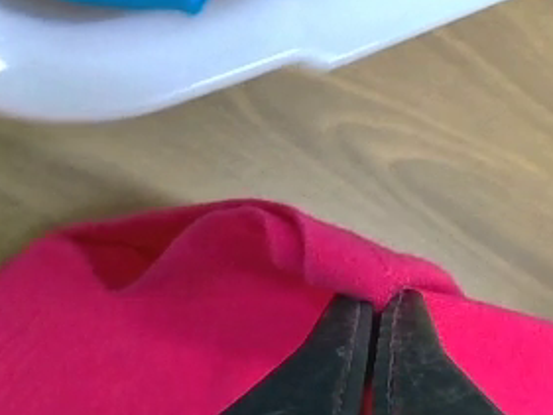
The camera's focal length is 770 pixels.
Query: How far off is point column 294, row 24 from whoever took this picture?
(A) 12.8 centimetres
(B) 7.8 centimetres
Result: (A)
Query: Which one is more distant from the lens: point column 203, row 355 or point column 229, row 42?
(A) point column 203, row 355
(B) point column 229, row 42
Result: (A)
Query: Can you measure point column 229, row 42 to point column 260, row 215?
(A) 12.4 centimetres
(B) 6.3 centimetres
(C) 3.3 centimetres
(D) 24.0 centimetres
Result: (B)
Query: From where this photo was taken, how far away is point column 6, row 4?
(A) 18.7 centimetres
(B) 11.9 centimetres
Result: (B)
Query: From where this photo was taken, how far away is point column 349, row 209?
(A) 53.0 centimetres
(B) 25.0 centimetres
Result: (B)
